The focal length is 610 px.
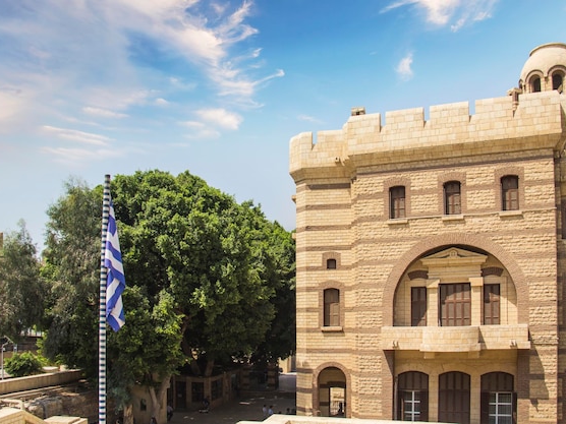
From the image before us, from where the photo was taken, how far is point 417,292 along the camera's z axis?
27.2 meters

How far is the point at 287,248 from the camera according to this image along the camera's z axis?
46499mm

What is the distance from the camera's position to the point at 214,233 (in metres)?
33.9

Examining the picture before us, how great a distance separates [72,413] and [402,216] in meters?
20.2

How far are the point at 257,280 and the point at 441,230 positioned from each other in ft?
42.6

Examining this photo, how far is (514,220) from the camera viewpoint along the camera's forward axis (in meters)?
25.5

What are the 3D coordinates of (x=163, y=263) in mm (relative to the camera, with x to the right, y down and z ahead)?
(-6768, 2939, 34414)

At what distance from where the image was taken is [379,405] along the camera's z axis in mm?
26443

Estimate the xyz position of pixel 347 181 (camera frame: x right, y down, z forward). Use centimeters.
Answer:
(318, -150, 2978)

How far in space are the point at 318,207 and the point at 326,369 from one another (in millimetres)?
7834

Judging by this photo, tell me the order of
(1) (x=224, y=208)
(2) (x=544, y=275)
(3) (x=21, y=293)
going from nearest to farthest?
(2) (x=544, y=275) → (3) (x=21, y=293) → (1) (x=224, y=208)

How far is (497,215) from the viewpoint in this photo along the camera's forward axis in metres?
25.7

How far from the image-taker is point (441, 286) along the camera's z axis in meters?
26.8

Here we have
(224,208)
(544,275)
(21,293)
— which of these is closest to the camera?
(544,275)

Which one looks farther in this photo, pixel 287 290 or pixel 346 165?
pixel 287 290

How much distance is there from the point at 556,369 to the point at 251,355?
2821cm

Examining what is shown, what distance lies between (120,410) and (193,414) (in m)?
9.27

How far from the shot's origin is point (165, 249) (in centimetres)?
3269

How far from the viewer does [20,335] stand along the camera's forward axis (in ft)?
105

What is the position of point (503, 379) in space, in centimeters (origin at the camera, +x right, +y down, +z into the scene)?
(932, 711, 2558)

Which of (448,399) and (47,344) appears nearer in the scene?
(448,399)

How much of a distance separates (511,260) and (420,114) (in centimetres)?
748

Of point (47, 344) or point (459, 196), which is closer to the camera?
point (459, 196)
